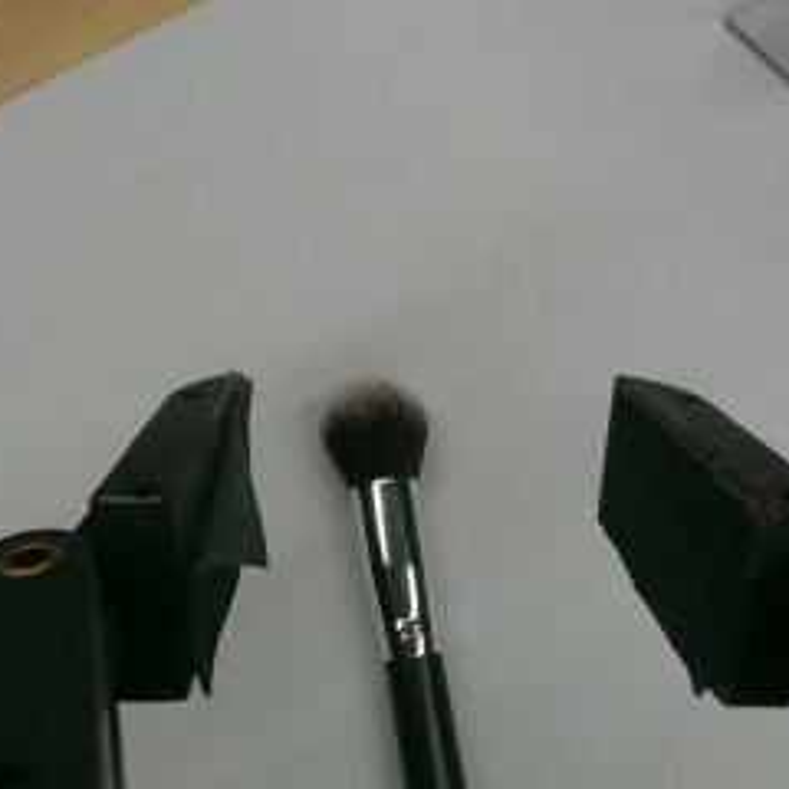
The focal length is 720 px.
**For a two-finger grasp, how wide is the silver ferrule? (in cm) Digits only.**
1.5

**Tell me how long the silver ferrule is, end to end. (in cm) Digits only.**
4.9

